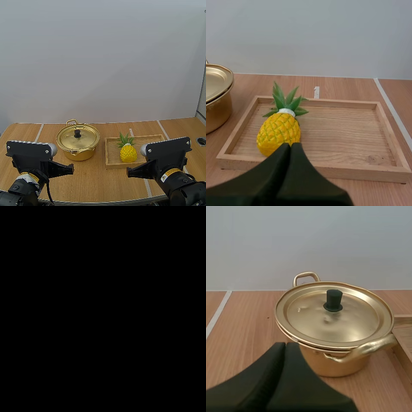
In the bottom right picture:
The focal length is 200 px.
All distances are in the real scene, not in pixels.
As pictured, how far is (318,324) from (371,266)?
11.12 inches

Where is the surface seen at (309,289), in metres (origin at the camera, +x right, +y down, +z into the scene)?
(0.000, -0.034, 0.341)

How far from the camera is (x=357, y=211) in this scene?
0.40m

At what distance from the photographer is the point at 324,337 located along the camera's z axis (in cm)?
24.2

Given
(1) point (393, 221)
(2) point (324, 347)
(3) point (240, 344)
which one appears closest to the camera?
(2) point (324, 347)

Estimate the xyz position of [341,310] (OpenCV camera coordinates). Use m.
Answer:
(0.046, 0.002, 0.281)

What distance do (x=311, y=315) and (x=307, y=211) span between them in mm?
241

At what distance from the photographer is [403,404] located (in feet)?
0.81

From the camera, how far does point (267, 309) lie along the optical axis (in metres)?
0.42

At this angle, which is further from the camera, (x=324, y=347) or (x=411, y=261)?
(x=411, y=261)

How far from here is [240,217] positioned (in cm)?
39.3

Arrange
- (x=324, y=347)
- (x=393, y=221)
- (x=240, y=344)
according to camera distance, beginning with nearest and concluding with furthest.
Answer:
(x=324, y=347)
(x=240, y=344)
(x=393, y=221)

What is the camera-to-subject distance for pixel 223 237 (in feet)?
1.35

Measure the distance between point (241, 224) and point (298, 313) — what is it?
251 mm

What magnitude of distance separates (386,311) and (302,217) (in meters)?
0.26

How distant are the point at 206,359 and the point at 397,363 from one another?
289mm

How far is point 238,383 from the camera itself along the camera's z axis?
69mm

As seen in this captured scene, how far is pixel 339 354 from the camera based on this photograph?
228 millimetres

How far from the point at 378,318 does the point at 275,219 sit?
0.938 feet

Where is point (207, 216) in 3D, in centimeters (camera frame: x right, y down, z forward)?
(-20.6, -18.7, 38.9)

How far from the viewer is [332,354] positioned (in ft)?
0.75

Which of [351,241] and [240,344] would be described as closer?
[240,344]

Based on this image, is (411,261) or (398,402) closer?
(398,402)
